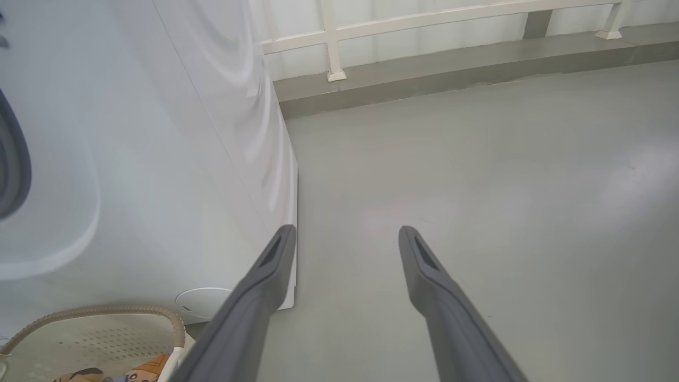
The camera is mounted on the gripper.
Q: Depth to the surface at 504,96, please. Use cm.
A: About 93 centimetres
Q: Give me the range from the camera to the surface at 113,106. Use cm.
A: About 19 centimetres
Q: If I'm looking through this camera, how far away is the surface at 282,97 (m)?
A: About 1.04 metres
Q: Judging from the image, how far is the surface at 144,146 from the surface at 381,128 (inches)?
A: About 30 inches
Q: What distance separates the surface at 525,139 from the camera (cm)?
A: About 73 centimetres
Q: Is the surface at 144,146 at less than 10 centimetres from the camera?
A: No
